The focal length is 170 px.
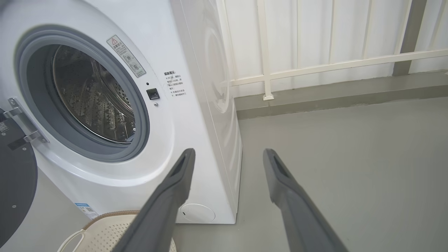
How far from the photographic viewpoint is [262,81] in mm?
1090

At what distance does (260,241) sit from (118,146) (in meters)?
0.475

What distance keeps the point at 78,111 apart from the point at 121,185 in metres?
0.295

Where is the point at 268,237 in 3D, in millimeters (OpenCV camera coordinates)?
(122, 317, 468)

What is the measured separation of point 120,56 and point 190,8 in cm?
15.8

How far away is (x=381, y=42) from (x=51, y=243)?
1781mm

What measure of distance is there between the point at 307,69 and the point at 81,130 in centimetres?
108.3

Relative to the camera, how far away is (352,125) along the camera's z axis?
0.800 meters

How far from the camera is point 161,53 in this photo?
0.284 metres

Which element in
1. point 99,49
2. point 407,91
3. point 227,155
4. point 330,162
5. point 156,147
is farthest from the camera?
point 407,91

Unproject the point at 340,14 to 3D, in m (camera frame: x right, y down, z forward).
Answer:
(0.599, -0.568, 0.856)

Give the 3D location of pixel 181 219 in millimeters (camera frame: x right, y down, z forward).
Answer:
(-133, 300, 529)

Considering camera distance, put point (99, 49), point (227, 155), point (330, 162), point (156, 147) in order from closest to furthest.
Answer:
point (99, 49) → point (156, 147) → point (227, 155) → point (330, 162)

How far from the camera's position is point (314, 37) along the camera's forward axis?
92.4 centimetres

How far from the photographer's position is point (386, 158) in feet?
1.965

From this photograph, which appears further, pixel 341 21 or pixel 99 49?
pixel 341 21

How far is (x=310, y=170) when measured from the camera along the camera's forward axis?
0.635 meters

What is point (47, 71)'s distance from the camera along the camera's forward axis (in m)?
0.420

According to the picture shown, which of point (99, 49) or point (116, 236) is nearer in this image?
point (99, 49)

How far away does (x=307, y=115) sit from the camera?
3.130 ft

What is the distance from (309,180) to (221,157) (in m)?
0.373

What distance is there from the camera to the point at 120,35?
298mm

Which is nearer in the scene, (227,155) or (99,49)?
(99,49)
